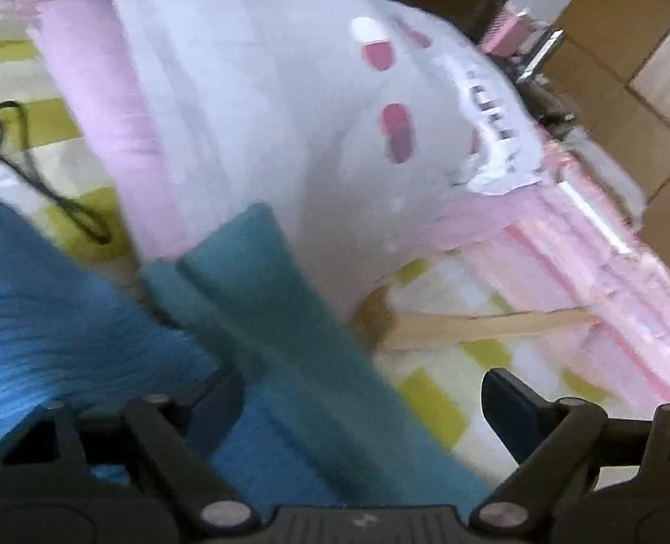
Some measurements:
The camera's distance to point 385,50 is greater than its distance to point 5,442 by 20.6 centimetres.
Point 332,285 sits 26.3 centimetres from the camera.
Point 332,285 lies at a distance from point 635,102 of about 198.6 centimetres.
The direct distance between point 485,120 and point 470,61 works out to 9.0 centimetres.
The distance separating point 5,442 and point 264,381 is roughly 11.2 centimetres.
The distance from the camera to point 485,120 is 50.4 centimetres.
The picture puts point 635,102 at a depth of 161.3 centimetres.
